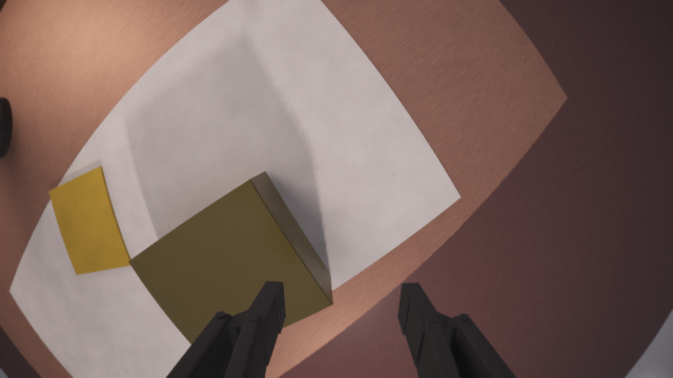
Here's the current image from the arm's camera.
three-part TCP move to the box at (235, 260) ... 7.5cm to the left, 0.6cm up and 3.7cm forward
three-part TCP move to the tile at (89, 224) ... 27.1cm to the left, 1.1cm up and 7.5cm forward
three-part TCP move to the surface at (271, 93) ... 5.8cm to the left, 12.6cm up and 9.6cm forward
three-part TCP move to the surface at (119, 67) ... 22.0cm to the left, 17.0cm up and 8.6cm forward
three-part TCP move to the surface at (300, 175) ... 3.5cm to the left, 5.8cm up and 9.6cm forward
